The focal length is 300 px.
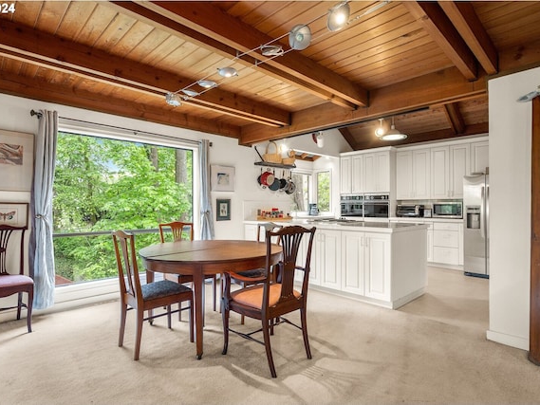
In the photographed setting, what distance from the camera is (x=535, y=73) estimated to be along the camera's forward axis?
7.61 ft

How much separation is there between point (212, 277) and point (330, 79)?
261 cm

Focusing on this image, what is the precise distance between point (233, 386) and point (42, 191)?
112 inches

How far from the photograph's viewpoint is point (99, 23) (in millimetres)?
2238

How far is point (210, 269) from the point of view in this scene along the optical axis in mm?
2240

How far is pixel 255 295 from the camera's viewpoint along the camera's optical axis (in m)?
2.29

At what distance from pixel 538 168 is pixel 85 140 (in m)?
6.09

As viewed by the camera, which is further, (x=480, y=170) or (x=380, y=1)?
(x=480, y=170)

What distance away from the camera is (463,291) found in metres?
4.01

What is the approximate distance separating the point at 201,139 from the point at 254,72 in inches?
72.2

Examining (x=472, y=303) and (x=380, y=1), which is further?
(x=472, y=303)

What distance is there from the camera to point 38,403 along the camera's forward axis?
179 cm

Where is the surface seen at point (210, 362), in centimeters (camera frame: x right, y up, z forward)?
(-44, -119, 223)

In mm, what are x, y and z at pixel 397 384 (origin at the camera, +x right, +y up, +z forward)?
(817, -1169, 1903)

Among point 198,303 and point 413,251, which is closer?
point 198,303

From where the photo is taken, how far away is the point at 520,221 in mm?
2373

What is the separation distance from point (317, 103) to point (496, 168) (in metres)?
2.26

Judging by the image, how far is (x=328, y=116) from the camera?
3.96m

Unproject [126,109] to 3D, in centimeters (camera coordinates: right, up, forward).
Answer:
(-185, 120, 391)

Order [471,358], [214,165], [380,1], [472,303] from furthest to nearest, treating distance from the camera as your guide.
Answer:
[214,165]
[472,303]
[471,358]
[380,1]

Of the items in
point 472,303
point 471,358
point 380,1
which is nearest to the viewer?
point 380,1

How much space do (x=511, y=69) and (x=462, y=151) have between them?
3277 mm

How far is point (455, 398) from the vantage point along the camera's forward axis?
1.75 meters
